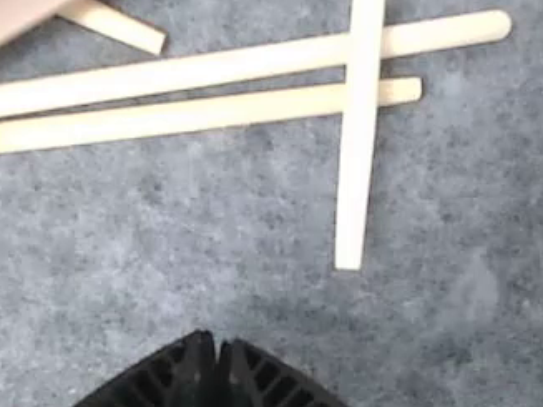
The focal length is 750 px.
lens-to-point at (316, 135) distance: 0.142 m
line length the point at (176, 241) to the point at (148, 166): 0.015 m
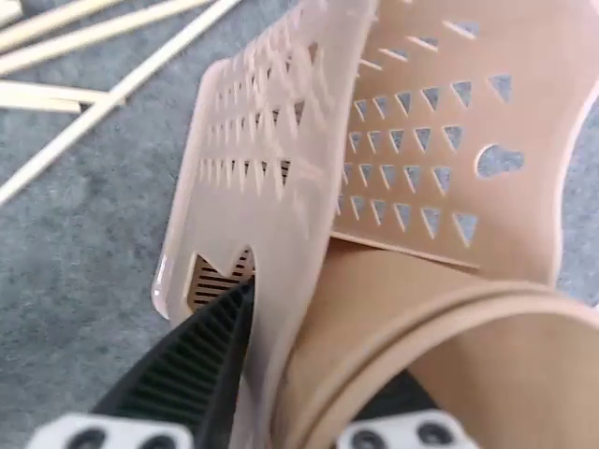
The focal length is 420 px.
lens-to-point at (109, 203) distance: 0.210 m
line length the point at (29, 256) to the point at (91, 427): 0.158 m
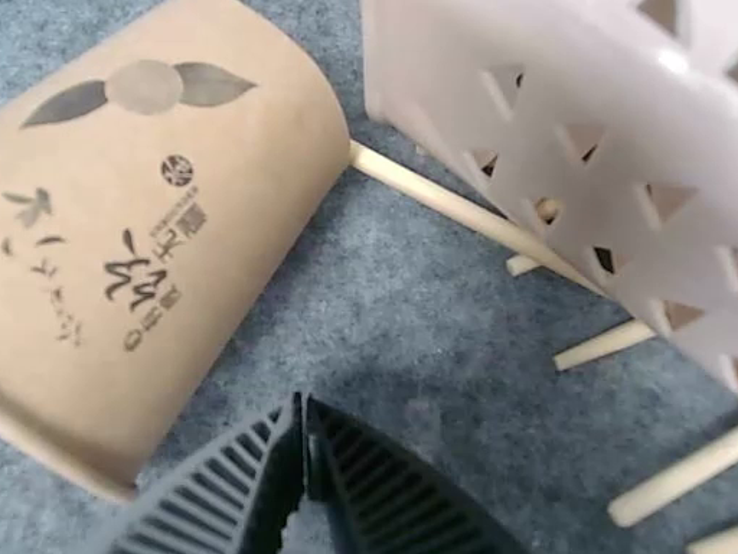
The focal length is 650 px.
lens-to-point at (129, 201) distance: 0.108 m
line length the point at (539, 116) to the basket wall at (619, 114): 0.017 m
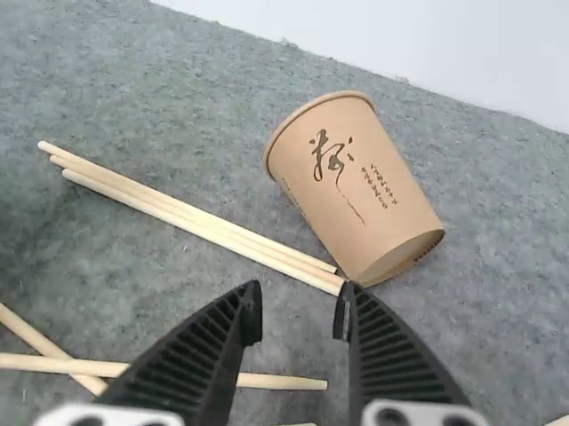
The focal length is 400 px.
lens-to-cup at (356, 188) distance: 0.191 m
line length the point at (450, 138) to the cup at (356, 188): 0.164 m
